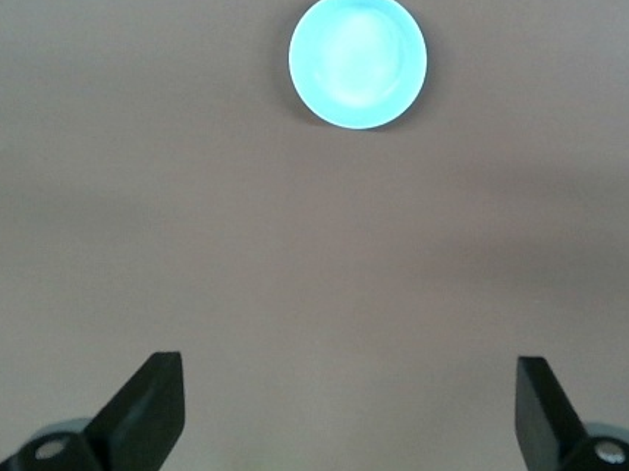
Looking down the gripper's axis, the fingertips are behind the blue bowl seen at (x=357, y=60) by 38.7 cm.
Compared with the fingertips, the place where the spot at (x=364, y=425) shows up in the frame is lower.
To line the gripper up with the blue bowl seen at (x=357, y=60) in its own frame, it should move 1.9 cm left and 11.1 cm up.
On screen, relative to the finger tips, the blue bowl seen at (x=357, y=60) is higher.
